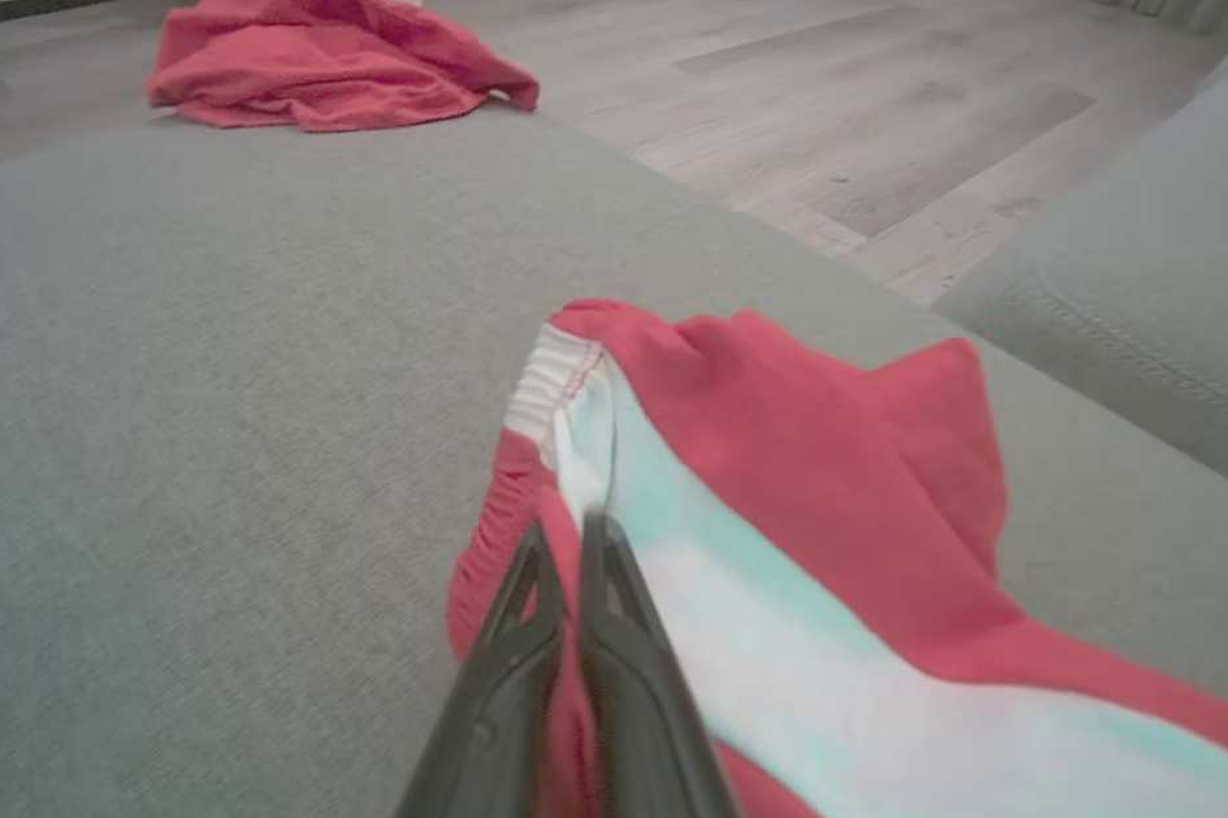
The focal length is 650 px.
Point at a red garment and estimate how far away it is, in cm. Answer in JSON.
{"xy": [296, 49], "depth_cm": 39.2}
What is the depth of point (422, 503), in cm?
19.9
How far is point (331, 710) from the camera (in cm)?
16.1
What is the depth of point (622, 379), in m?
0.148
